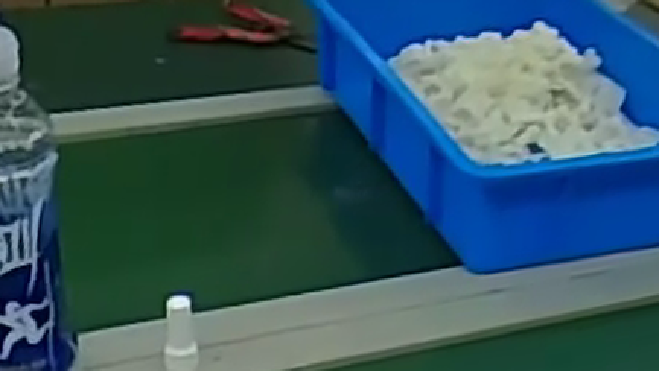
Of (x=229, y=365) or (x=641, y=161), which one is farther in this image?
(x=641, y=161)

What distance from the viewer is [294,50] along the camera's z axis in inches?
50.92

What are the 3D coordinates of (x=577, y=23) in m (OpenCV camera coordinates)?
(0.241, -0.158, 1.154)

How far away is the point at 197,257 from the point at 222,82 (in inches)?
9.56

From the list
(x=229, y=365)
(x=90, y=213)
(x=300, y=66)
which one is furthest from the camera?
(x=300, y=66)

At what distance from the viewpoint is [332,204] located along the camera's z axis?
3.526 ft

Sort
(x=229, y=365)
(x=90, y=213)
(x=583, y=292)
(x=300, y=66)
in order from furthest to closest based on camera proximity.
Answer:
(x=300, y=66)
(x=90, y=213)
(x=583, y=292)
(x=229, y=365)

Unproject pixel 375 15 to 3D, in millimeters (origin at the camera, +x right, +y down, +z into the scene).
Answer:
(44, -163, 1155)

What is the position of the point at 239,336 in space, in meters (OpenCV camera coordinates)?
(-0.059, 0.100, 0.790)

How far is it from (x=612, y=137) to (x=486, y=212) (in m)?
0.241

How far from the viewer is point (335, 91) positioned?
112.3 centimetres

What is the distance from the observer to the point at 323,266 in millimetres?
1035

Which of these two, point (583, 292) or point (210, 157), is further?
point (210, 157)

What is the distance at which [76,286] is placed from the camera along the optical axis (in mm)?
1008

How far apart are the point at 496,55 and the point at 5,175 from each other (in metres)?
0.555

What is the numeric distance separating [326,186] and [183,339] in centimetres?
36.3

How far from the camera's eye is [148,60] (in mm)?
1220

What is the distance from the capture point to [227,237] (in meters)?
1.047

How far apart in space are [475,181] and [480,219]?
0.030 metres

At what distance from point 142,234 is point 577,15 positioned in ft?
1.532

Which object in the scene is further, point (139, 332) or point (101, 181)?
point (101, 181)

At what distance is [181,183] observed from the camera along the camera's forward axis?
1.060 m

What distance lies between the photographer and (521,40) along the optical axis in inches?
44.05
